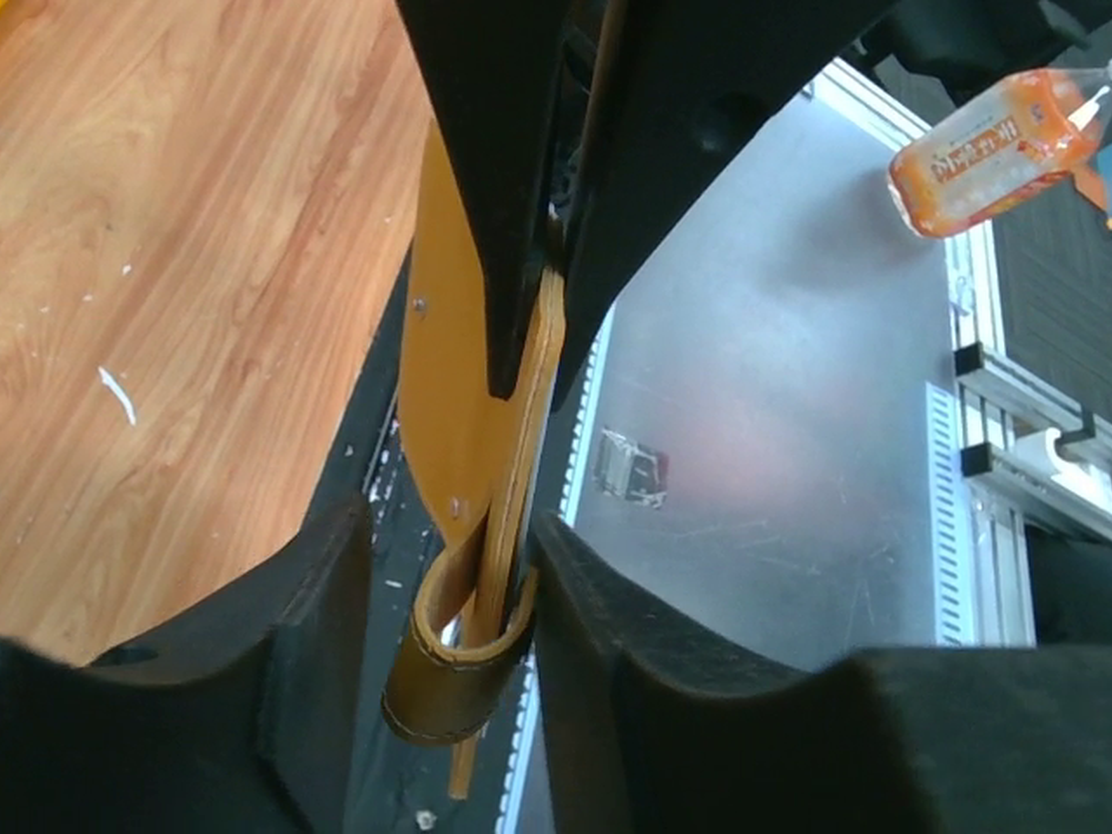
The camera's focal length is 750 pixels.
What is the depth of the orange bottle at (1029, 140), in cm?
67.0
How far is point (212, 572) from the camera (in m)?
0.368
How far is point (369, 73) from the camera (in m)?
0.516
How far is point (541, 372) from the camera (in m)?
0.119
